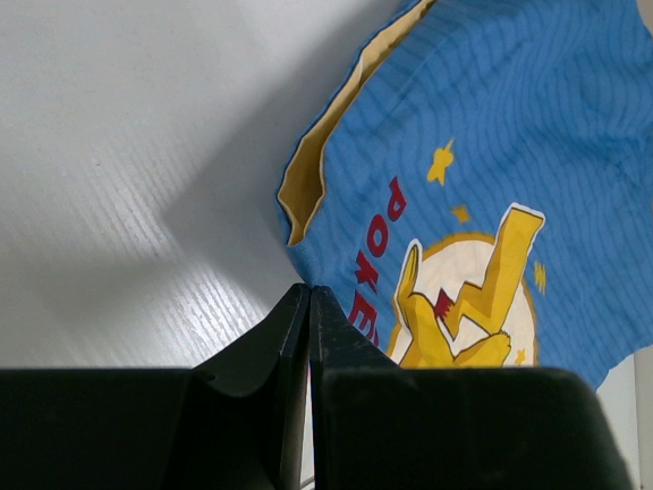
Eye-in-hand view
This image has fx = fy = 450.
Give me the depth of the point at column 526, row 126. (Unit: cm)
I'd say 29.9 cm.
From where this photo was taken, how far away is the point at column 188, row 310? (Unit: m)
0.167 m or so.
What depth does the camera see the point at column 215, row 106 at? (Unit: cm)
It's roughly 16.7 cm from the lens.
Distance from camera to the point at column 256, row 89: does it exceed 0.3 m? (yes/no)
No.
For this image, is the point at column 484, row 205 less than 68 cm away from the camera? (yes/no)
Yes.
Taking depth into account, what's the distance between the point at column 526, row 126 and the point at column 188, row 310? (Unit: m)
~0.252 m
